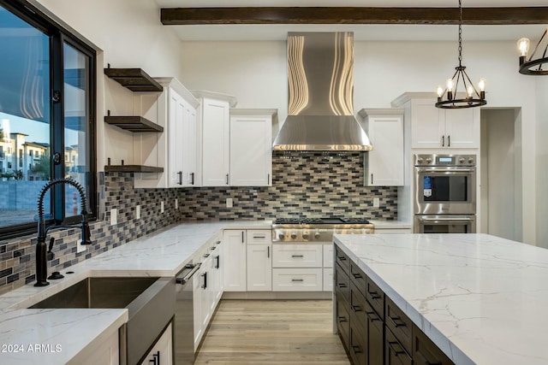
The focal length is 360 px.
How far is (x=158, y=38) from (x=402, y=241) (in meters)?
3.17

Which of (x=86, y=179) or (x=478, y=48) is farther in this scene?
(x=478, y=48)

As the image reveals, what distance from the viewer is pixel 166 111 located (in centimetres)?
302

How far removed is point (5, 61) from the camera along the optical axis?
1.79 meters

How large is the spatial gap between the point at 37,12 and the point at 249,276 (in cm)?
317

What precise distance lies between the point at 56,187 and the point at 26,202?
27 cm

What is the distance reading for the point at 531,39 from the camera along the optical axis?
183 inches

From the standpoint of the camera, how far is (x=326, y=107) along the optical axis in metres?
4.36

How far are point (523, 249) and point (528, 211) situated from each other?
9.05 feet

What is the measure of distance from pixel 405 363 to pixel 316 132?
10.0 ft

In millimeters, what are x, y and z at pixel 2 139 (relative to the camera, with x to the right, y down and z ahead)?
(-1331, -210, 1742)

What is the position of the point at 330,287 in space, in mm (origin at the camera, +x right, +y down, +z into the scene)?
(656, 1232, 4164)

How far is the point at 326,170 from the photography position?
4.78 metres

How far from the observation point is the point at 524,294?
57.9 inches

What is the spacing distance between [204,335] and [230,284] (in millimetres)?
973

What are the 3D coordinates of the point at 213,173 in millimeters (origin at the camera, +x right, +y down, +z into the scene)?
(-727, -103, 4289)

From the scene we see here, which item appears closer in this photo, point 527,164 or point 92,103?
point 92,103

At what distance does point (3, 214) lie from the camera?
1736mm

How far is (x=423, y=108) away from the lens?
13.9 feet

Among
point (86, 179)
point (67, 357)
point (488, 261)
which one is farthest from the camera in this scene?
point (86, 179)

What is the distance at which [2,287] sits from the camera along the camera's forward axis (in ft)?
5.23

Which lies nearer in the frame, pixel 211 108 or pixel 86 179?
pixel 86 179

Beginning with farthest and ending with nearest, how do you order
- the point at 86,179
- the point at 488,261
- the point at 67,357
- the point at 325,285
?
1. the point at 325,285
2. the point at 86,179
3. the point at 488,261
4. the point at 67,357
